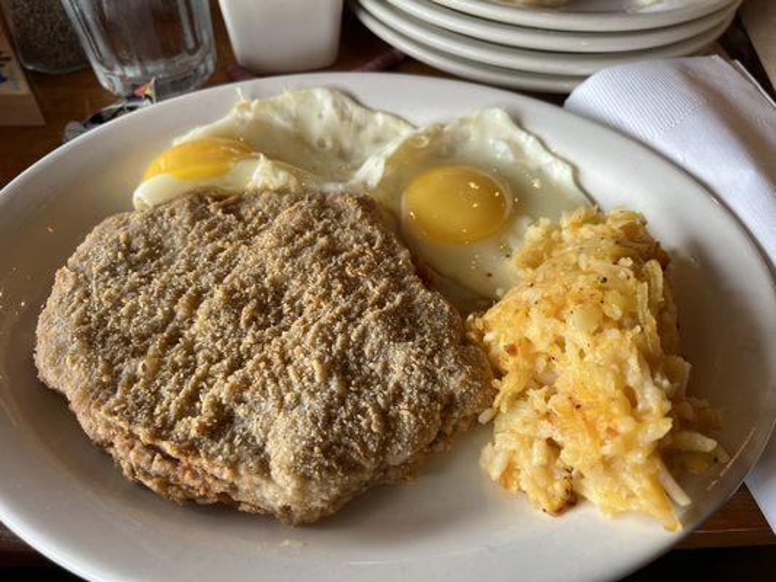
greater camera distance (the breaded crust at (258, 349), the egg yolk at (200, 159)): the egg yolk
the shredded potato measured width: 6.6 centimetres
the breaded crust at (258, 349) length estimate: 16.6 centimetres
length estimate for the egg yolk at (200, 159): 4.5 centimetres
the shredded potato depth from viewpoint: 38.8 centimetres
